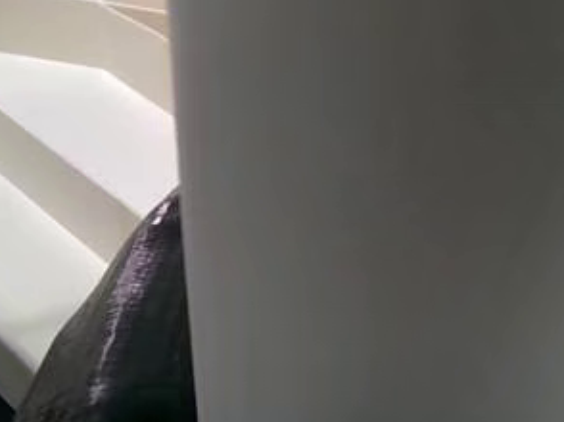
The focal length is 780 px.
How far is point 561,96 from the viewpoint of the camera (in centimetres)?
4.9

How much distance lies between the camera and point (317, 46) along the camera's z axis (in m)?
0.051

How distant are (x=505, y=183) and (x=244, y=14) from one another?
0.071ft

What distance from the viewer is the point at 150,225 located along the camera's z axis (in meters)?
0.078

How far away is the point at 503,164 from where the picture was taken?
5.2cm

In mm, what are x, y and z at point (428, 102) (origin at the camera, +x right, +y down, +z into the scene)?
(10, -7, 51)

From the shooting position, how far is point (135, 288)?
0.069 metres

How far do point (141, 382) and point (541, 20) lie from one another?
0.040m

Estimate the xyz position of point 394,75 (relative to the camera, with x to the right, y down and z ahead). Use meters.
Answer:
(0.007, -0.009, 0.051)

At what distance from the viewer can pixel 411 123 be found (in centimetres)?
5.2

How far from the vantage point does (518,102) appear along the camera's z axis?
0.164 feet

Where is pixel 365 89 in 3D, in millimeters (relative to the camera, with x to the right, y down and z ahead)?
(6, -8, 51)

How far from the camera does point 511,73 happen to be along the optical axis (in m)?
0.049

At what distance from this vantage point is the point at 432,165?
0.174 ft
